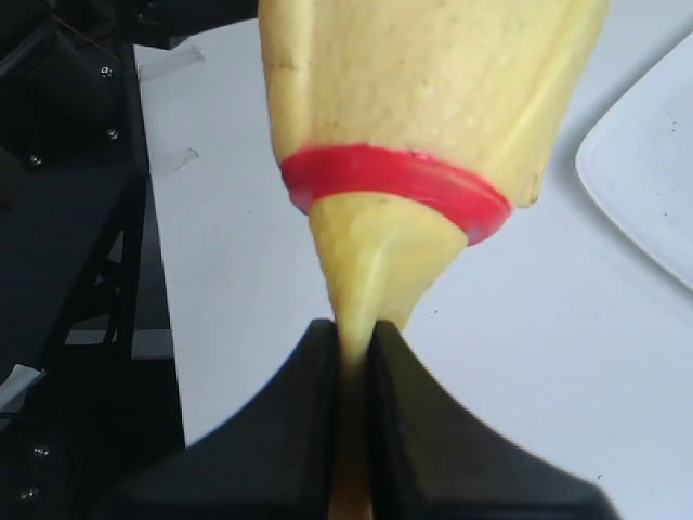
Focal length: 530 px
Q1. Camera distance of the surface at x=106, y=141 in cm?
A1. 45.8 centimeters

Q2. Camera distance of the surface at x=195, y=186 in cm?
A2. 44.8 centimeters

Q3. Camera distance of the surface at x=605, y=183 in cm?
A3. 38.8 centimeters

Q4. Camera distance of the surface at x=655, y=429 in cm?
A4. 32.8 centimeters

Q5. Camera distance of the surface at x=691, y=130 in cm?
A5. 39.5 centimeters

